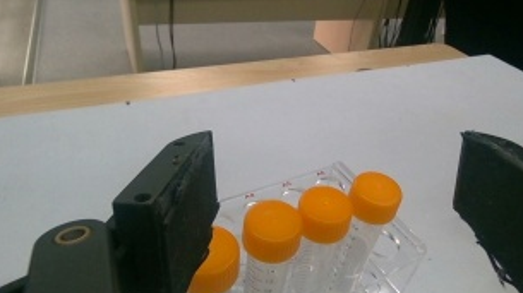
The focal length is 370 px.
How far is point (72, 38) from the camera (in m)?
2.080
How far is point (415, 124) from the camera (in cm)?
43.5
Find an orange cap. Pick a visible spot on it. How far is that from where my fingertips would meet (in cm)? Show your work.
Where the fingertips would meet: pixel (331, 157), depth ≈ 11.2 cm
Orange cap: pixel (271, 223), depth ≈ 12.9 cm
Forward = object depth - fingertip depth = 12.9 - 11.2 = 1.7 cm
Right of the fingertips ≈ -1.9 cm
Down from the fingertips ≈ 2.3 cm
Total distance = sqrt(forward^2 + right^2 + down^2) = sqrt(1.7^2 + (-1.9)^2 + 2.3^2) = 3.4 cm
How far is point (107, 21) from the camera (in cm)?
234.6
